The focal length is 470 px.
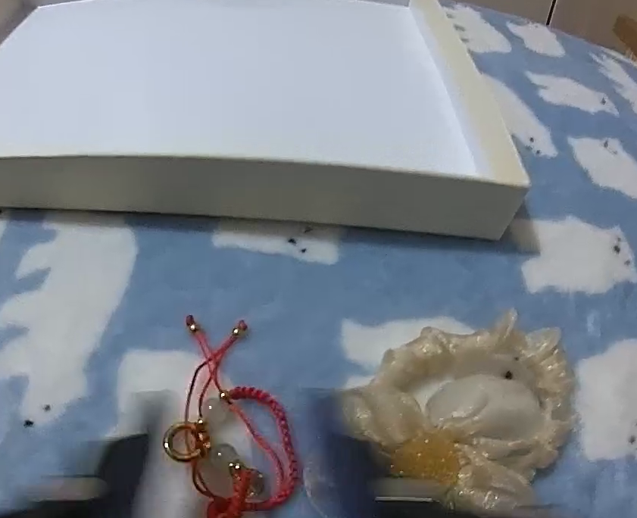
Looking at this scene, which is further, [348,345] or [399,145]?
[399,145]

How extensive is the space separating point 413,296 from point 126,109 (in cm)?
16.7

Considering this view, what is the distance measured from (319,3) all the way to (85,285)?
0.266 meters

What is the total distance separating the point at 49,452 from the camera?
11.8 cm

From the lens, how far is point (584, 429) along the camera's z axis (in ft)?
0.470

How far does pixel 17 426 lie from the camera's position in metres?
0.120

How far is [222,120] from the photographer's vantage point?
217 millimetres

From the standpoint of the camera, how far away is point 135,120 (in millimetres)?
213

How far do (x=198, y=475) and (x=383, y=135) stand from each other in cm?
17.2

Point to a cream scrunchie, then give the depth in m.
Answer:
[466,425], 0.115 m

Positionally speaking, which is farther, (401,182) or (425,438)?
(401,182)

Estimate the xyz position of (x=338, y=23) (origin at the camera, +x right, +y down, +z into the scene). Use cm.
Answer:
(1.9, -16.0, 29.1)

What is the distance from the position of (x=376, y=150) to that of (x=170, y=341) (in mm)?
129

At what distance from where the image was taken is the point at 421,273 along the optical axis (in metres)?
0.176

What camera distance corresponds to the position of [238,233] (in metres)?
0.177

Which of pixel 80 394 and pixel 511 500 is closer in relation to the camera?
pixel 511 500

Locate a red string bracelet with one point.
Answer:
(233, 447)

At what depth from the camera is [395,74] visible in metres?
0.258

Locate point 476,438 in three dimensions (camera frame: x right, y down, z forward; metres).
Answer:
(0.044, 0.046, 0.114)
